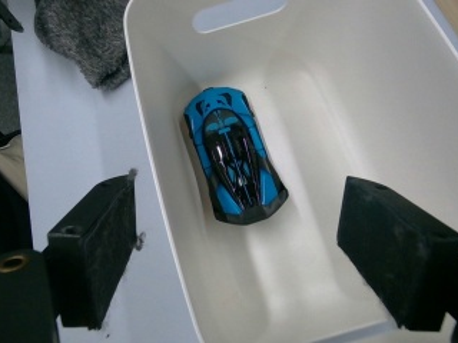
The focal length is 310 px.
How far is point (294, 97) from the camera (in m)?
0.341
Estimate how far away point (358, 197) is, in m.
0.088
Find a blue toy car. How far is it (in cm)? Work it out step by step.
Pixel: (234, 153)
Opposite edges: (202, 168), (262, 142)
Apparent span = √((262 − 202)² + (168 − 142)²) = 65 px
Real span ≈ 6.3 cm
Distance from the camera = focal length × real span ÷ apparent span = 310 × 6.3 ÷ 65 = 30.0 cm
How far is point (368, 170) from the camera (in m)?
0.300
